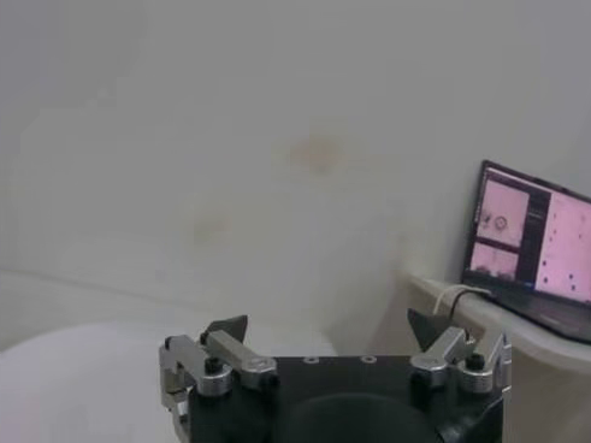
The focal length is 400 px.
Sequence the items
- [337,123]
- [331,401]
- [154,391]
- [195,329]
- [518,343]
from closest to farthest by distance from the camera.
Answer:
[331,401]
[154,391]
[518,343]
[195,329]
[337,123]

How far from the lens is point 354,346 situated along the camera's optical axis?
2.549 feet

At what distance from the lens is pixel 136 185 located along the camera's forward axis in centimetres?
67.2

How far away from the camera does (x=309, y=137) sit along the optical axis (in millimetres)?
721

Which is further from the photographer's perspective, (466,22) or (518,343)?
(466,22)

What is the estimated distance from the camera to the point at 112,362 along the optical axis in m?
0.449

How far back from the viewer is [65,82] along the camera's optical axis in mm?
645

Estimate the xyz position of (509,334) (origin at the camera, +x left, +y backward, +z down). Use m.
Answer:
(-0.277, -0.495, 0.145)

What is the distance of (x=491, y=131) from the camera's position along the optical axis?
2.602 ft

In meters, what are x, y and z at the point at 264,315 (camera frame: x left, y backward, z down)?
(0.057, -0.735, 0.175)

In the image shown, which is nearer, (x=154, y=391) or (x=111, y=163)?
(x=154, y=391)

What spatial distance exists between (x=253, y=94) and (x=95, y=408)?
20.57 inches

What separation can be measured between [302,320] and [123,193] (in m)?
0.389

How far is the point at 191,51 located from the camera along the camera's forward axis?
671mm

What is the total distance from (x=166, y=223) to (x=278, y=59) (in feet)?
1.127

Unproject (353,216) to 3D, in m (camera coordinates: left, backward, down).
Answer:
(-0.110, -0.750, -0.010)

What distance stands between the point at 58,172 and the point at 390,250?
1.952 ft

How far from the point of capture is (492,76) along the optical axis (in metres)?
0.784

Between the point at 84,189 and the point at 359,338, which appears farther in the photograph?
the point at 359,338

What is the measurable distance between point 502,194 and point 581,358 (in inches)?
16.67

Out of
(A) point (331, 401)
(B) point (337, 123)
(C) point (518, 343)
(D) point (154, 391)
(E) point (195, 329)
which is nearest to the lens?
(A) point (331, 401)

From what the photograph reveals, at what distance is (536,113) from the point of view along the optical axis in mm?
811

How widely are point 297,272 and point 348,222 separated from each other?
135 millimetres
